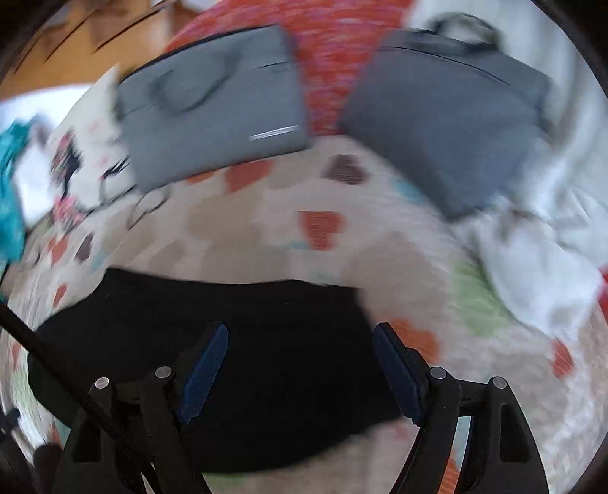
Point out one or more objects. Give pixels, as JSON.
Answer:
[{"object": "pants", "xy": [228, 361]}]

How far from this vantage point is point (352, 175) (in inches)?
13.29

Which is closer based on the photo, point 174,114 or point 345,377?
point 345,377

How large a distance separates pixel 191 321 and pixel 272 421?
0.13 meters

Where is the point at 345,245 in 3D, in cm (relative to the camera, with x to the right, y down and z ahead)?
(5.2, -1.9, 27.4)

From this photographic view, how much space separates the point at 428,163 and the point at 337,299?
0.20 meters

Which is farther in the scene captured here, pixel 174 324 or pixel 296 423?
pixel 174 324

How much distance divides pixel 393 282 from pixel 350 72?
1.428ft

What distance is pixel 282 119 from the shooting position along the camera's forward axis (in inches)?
14.14

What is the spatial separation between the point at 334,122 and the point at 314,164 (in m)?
0.19

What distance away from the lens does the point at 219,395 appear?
177mm

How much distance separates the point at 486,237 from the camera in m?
0.20

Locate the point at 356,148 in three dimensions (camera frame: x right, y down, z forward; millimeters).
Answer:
(100, -205, 379)

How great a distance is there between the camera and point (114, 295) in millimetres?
238

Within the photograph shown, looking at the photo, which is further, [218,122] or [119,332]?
[218,122]

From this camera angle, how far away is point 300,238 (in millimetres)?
284

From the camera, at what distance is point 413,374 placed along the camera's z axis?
6.9 cm

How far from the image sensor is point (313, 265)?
261 millimetres
